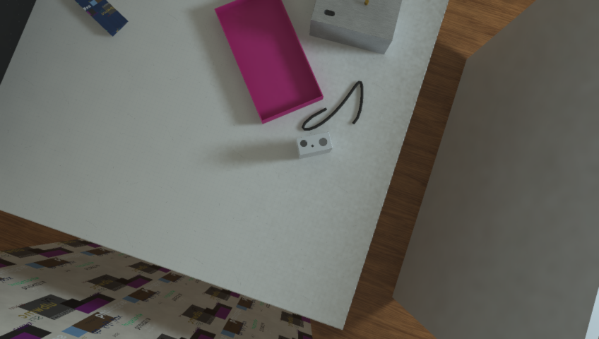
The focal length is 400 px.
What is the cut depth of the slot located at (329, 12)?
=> 0.023 m
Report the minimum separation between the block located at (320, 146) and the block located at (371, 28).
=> 0.216 m
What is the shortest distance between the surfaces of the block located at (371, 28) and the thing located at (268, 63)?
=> 0.030 m
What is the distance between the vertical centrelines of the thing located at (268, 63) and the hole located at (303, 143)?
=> 0.221 m
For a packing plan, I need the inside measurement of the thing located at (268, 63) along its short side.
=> 0.140 m
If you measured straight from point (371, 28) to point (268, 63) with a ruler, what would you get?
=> 0.233 m
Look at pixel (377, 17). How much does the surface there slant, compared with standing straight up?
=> 90 degrees
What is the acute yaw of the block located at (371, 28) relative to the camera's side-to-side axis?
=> 15 degrees
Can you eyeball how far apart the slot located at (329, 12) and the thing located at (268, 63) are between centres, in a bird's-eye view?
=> 0.144 m
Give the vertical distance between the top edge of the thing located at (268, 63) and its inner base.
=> 0.023 m
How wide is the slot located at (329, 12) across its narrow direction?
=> 0.012 m
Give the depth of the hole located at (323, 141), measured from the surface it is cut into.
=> 0.009 m
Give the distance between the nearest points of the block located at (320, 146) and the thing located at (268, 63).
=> 0.069 m
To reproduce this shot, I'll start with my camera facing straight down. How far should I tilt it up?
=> 5 degrees
